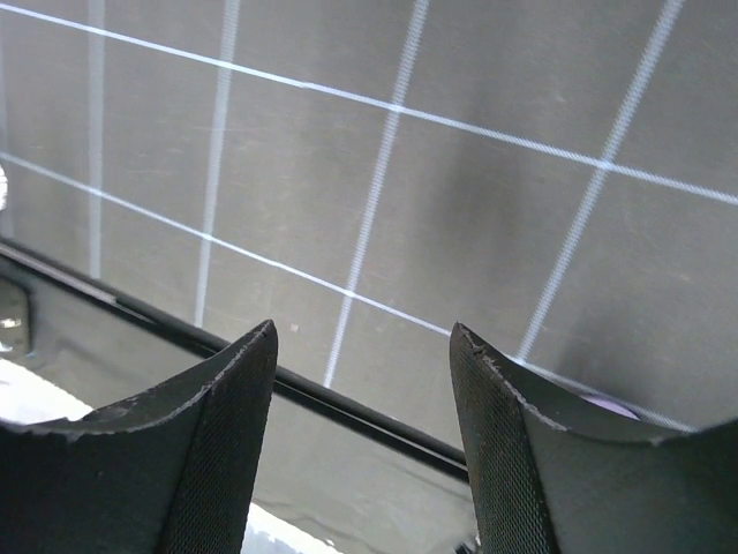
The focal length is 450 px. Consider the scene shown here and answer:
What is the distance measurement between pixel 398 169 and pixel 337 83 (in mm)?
56

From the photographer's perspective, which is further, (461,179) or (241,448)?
(461,179)

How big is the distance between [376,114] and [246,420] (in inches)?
7.04

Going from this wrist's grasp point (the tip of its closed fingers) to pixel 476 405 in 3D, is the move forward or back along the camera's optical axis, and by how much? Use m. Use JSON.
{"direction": "back", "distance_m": 0.041}

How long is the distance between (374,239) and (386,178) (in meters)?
0.035

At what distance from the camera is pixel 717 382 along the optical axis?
0.210 m

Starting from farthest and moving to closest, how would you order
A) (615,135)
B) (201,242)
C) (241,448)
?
(201,242)
(615,135)
(241,448)

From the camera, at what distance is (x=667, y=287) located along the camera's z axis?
0.681 ft

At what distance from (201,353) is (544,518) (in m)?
0.311

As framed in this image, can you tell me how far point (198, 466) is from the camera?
7.9 cm

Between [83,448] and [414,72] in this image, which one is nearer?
[83,448]

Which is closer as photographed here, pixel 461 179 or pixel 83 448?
pixel 83 448

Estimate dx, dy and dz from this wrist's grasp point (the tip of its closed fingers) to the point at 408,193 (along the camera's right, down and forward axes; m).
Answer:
(0.023, -0.062, 0.093)

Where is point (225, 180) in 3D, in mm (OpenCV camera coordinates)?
(-92, -61, 285)

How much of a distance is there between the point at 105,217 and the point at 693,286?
37.4cm

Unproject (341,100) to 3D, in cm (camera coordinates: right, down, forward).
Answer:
(-1.6, -9.4, 24.2)

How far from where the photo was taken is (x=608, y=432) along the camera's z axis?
64mm

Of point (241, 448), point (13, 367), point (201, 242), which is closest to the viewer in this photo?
point (241, 448)

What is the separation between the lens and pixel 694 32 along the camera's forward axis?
0.179 meters

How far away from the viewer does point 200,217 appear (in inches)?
11.86

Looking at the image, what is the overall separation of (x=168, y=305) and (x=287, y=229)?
4.95 inches

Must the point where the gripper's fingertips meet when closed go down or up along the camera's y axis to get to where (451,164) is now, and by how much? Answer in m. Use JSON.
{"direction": "up", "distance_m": 0.075}

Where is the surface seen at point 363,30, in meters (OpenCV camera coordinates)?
(-0.004, -0.125, 0.228)

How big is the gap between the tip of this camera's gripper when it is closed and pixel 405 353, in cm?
12.6

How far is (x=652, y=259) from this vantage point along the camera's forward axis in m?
0.207

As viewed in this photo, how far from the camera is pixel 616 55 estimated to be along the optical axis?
0.627 ft

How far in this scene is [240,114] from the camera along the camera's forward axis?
26.8 centimetres
